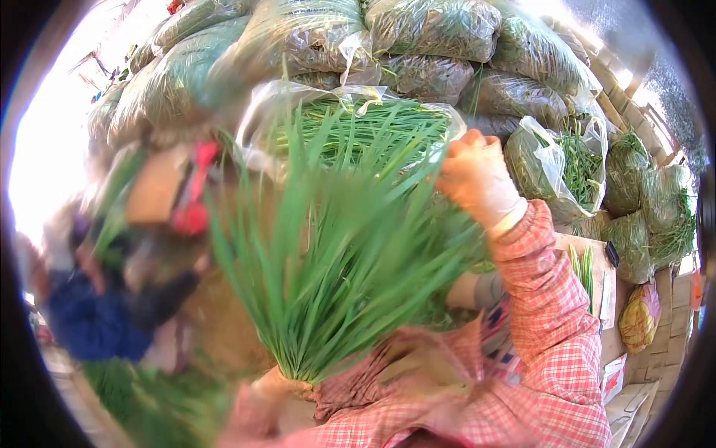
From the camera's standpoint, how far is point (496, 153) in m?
0.220

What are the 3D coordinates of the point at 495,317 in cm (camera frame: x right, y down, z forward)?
(29.0, 20.9, 42.7)

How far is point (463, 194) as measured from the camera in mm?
226

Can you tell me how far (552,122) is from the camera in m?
0.724

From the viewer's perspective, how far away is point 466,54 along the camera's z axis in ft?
1.847

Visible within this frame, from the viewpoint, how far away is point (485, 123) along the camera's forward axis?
83.8 centimetres

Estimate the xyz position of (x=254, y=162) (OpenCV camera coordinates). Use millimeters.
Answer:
(-296, -165, 538)

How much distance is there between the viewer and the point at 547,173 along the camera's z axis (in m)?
0.465

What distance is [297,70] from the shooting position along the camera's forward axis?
1.980 ft

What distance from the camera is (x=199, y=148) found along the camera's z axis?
30.11 inches

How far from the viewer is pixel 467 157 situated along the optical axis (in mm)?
214

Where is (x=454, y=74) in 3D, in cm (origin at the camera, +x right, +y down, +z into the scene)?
(32.2, -54.7, 65.8)
